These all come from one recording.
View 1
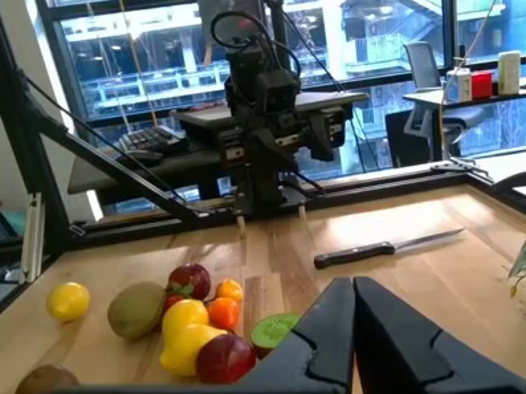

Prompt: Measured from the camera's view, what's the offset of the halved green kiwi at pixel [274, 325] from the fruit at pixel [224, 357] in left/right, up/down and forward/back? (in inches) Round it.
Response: right 1, up 1, forward 2

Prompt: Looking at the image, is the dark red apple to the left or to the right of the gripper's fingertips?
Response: left

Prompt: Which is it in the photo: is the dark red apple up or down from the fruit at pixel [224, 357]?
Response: up

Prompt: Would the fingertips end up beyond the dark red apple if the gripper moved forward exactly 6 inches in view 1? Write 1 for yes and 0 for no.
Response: 0

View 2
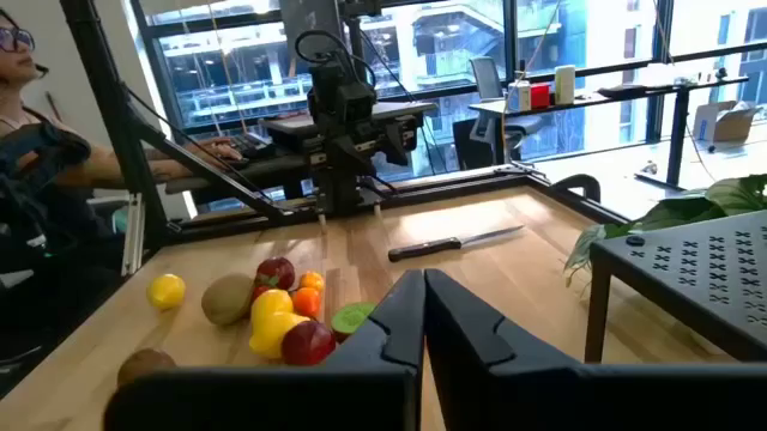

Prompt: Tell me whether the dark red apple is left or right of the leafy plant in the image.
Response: left

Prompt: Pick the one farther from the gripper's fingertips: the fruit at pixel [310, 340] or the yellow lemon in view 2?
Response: yellow lemon

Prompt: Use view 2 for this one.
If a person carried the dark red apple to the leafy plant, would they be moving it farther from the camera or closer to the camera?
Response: closer

